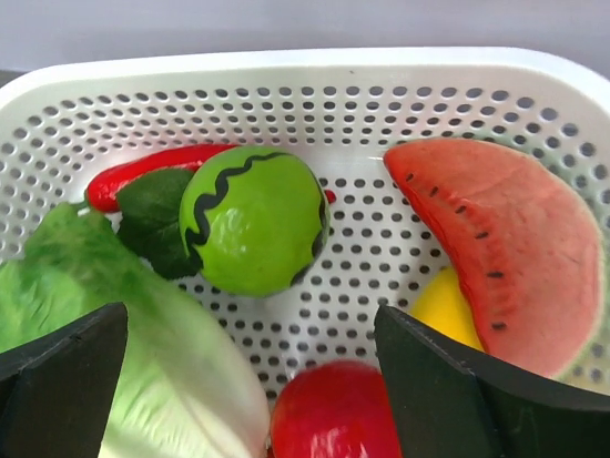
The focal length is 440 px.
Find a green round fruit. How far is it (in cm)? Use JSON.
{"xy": [253, 214], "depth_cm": 21.1}
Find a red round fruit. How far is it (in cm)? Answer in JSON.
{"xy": [333, 427], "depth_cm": 20.3}
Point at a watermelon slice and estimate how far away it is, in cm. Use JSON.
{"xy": [519, 236], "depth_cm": 20.4}
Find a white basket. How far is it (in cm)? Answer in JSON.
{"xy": [59, 124], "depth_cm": 26.5}
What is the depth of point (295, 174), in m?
0.224
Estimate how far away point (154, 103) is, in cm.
24.9
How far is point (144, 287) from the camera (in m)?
0.236
